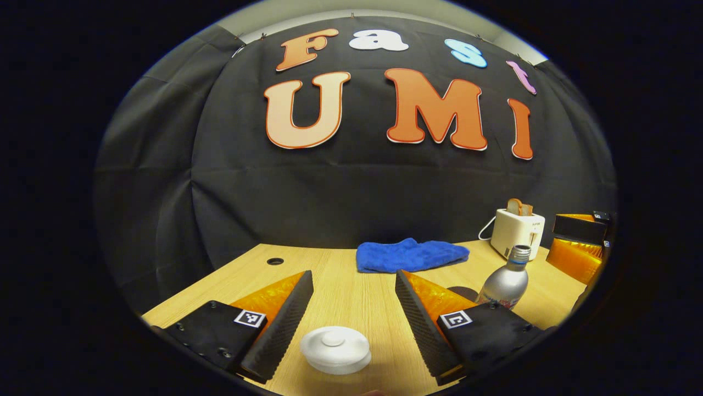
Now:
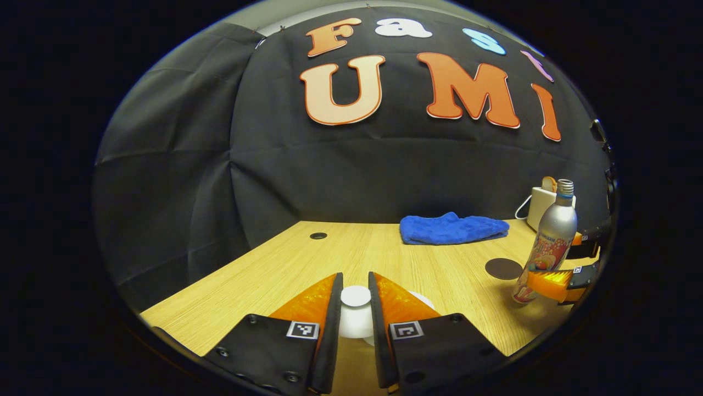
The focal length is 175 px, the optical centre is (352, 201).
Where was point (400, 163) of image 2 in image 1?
[356, 189]
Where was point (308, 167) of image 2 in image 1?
[265, 191]
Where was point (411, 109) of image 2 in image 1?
[371, 132]
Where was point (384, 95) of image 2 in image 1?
[344, 118]
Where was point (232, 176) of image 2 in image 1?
[193, 196]
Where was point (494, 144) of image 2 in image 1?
[458, 168]
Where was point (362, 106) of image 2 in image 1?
[320, 129]
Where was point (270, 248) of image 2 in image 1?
[229, 273]
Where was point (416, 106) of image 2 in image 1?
[377, 129]
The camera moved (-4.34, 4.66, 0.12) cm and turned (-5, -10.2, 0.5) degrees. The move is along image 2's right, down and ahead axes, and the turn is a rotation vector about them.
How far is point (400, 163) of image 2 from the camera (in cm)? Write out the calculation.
Match in image 1: (356, 189)
Lens distortion: too large to triangulate
Estimated depth ≈ 53.0 cm
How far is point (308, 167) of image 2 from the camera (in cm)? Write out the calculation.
Match in image 1: (265, 191)
Lens distortion: too large to triangulate
Estimated depth ≈ 58.5 cm
